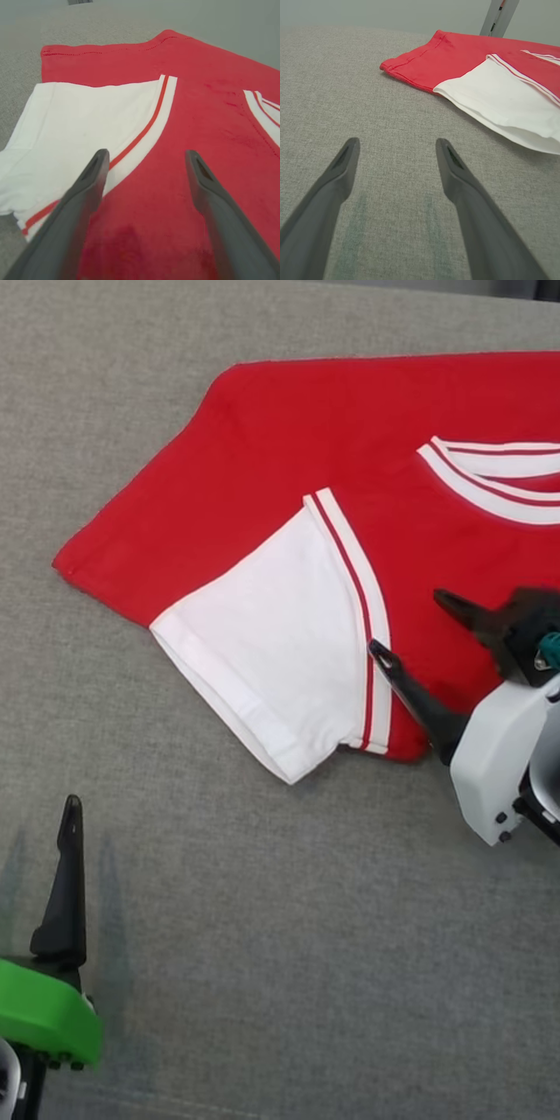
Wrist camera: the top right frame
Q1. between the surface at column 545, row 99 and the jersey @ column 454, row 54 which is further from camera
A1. The jersey @ column 454, row 54.

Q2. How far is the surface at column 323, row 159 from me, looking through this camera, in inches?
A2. 5.7 in.

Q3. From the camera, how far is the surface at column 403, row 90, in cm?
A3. 21.7 cm.

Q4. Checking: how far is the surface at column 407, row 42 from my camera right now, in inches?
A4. 12.3 in.

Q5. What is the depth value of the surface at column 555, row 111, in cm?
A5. 19.5 cm.

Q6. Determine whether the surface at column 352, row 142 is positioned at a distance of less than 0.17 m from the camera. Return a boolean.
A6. True

